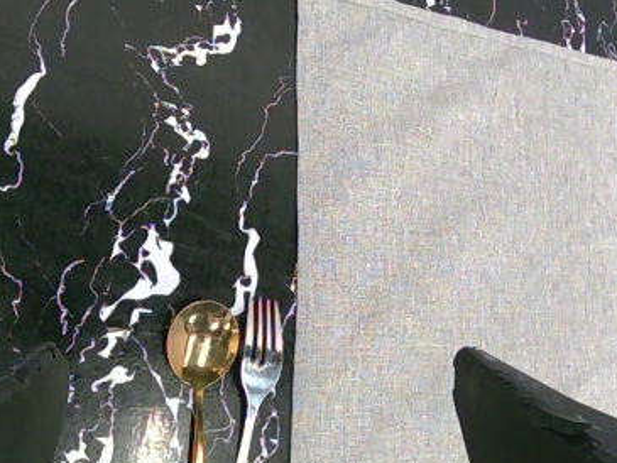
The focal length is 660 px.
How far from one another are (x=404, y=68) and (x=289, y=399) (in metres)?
0.236

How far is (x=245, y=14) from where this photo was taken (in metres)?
0.414

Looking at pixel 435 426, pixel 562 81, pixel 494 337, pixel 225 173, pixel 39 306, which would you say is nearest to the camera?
pixel 39 306

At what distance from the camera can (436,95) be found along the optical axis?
18.43 inches

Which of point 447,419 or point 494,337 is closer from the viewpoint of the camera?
point 447,419

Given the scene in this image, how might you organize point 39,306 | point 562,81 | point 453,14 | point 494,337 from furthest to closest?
point 562,81 > point 453,14 > point 494,337 > point 39,306

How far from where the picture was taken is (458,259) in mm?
452

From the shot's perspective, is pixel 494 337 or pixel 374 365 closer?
pixel 374 365

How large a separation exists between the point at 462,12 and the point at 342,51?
0.366 feet

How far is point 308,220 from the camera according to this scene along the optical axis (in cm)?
40.7

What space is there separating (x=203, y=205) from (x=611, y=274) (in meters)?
0.324

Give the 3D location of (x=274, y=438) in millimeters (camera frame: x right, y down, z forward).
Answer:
(-20, 119, 372)

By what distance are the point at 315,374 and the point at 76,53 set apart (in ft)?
0.747

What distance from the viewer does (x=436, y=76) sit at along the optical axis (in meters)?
0.471

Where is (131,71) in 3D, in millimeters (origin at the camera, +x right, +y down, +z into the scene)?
(-101, -90, 374)

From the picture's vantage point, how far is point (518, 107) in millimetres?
500

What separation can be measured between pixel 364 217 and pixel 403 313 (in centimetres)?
6.7

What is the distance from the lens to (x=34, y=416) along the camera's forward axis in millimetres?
122

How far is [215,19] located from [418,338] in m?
0.236

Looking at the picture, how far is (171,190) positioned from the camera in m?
0.372

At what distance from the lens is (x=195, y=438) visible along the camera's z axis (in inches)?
13.68

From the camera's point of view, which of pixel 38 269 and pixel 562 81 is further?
pixel 562 81

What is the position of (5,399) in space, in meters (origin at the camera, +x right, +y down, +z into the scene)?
(-0.052, 0.029, 0.108)
